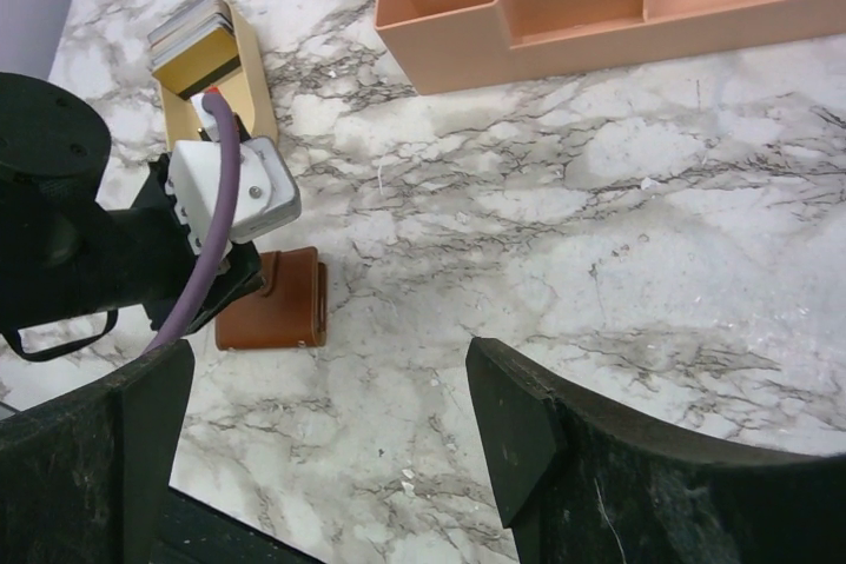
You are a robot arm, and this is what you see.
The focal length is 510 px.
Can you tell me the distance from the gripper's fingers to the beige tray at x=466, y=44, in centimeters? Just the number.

28.5

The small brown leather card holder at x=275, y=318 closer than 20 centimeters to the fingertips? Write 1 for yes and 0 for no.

0

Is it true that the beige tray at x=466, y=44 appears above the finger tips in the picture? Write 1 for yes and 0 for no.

1

